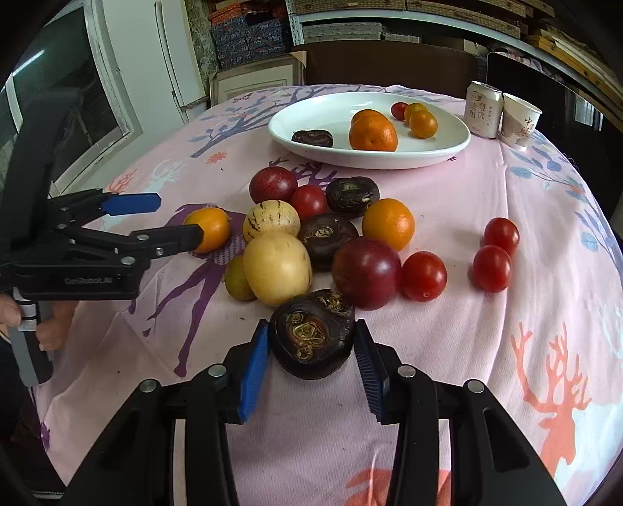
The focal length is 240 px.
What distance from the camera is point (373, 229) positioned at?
0.148 metres

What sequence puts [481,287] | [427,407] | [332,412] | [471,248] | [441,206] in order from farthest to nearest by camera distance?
[441,206]
[471,248]
[481,287]
[332,412]
[427,407]

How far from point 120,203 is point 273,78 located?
1.229 meters

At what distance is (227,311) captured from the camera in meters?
0.151

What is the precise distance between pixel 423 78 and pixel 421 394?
1.192 meters

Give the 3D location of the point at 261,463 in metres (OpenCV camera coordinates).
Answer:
(-0.026, 0.101, 0.090)

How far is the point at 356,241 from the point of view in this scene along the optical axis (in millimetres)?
122

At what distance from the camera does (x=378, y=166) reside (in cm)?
19.9

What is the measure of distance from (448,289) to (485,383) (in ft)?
0.218

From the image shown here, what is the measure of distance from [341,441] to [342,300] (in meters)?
0.073

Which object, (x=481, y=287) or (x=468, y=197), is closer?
(x=481, y=287)

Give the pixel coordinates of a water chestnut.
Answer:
(311, 334)

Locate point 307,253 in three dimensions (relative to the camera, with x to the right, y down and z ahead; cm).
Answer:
(-0.3, -0.7, 13.9)

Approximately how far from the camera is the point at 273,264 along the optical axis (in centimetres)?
12.0

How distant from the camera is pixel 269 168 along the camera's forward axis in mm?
183

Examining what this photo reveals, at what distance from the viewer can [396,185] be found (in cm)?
20.6

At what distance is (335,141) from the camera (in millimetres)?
264

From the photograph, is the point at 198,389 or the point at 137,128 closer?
the point at 198,389
